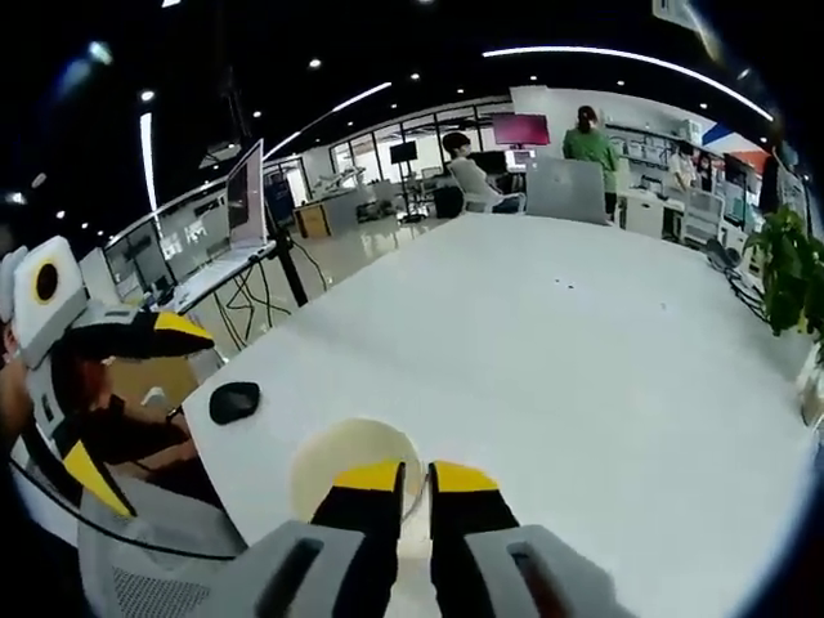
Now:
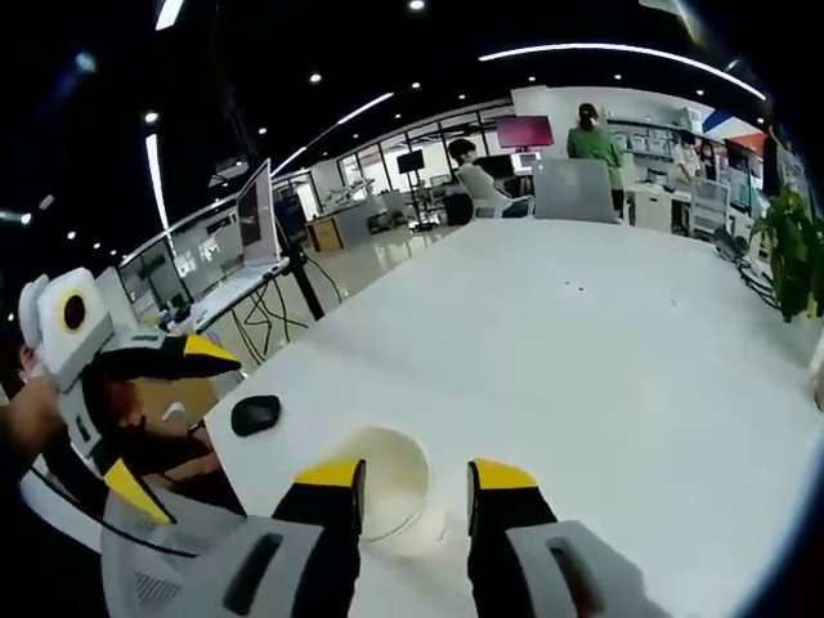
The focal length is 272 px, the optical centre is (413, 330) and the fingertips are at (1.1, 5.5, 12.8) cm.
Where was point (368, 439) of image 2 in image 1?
[356, 431]
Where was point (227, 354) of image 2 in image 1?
[200, 331]
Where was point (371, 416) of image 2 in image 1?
[357, 407]
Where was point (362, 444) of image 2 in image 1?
[353, 438]
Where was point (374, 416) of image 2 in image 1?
[360, 407]
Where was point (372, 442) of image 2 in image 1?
[360, 434]
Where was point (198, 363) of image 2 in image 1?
[167, 339]
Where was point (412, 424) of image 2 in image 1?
[398, 416]
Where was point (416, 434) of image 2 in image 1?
[404, 428]
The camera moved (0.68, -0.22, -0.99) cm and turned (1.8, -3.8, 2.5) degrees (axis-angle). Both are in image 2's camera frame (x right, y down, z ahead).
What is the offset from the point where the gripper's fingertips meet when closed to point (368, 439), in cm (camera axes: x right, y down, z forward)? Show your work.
Match in image 1: (356, 431)
Lens distortion: small
Corrected for the turn = (356, 431) rotated by (-1.8, 3.8, -2.5) degrees = (379, 442)
Shift in x = 379 − 368 = 11 px
Pixels from centre = 379 − 413 = -34 px
Depth = (focal length × move right − pixels from centre × move ahead) / shift = (272 × 0.68 − (-34) × (-0.99)) / 11 = (184.96 − 33.66) / 11 = 151.3 / 11 = 13.8 cm
Right of the camera ≈ -2.4 cm
Down from the camera ≈ 5.9 cm
From the fingertips = (right, down, depth) − fingertips = (-2.4, 5.9, 13.8) − (1.1, 5.5, 12.8) = (-3.5, 0.4, 1.0) cm
Between the fingers? maybe
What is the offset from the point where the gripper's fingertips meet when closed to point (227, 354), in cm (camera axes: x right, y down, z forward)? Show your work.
Match in image 1: (200, 331)
Lens distortion: too large to triangulate
Depth ≈ 16.5 cm
Right of the camera ≈ -13.7 cm
Down from the camera ≈ 1.8 cm
From the fingertips = (right, down, depth) − fingertips = (-13.7, 1.8, 16.5) − (1.1, 5.5, 12.8) = (-14.8, -3.7, 3.7) cm
Between the fingers? no
